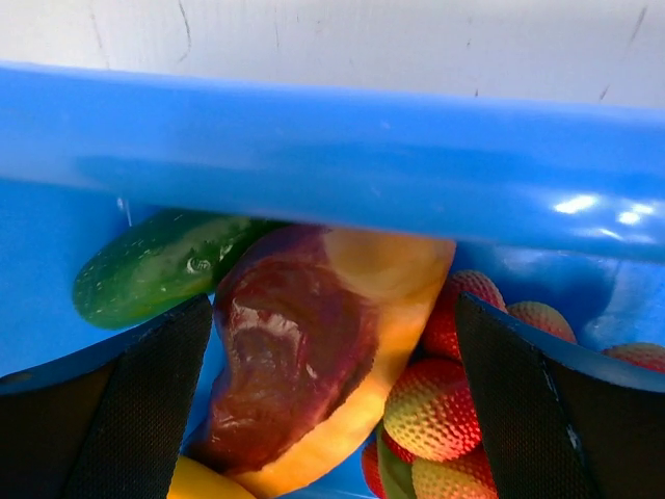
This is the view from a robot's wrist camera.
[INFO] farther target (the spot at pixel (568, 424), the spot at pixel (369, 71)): the spot at pixel (369, 71)
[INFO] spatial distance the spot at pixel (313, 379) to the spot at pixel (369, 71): 12 cm
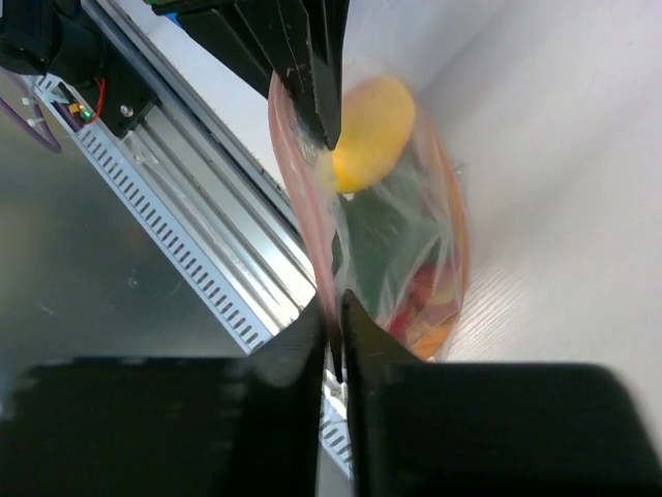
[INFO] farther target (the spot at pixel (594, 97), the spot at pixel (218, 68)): the spot at pixel (218, 68)
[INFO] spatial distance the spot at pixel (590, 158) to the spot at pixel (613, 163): 2 cm
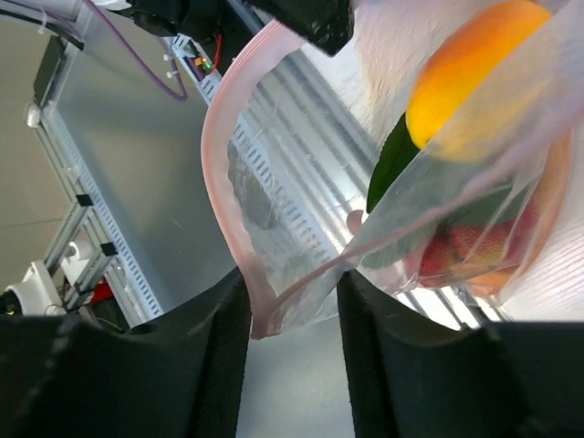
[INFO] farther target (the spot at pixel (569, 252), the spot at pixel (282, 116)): the spot at pixel (282, 116)
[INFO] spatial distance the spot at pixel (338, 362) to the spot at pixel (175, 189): 39 cm
